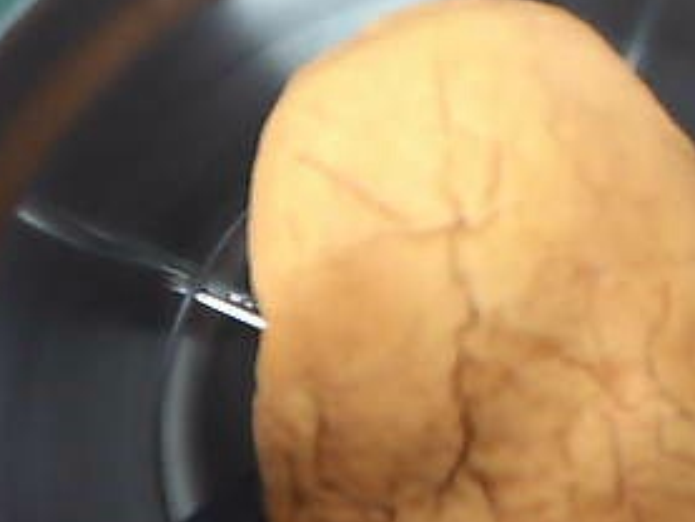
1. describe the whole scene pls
A large rounded orange-tan thing with dark, branching crease-like lines fills much of the view. Behind it is a dark surface with curved and straight pale lines. I can't tell for sure what the tan thing is.
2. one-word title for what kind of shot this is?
Closeup
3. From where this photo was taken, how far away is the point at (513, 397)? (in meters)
Close to 0.092m.
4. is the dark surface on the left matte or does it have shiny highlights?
It has shiny highlights, including a bright white streak.
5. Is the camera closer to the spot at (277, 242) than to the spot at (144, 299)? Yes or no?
Yes
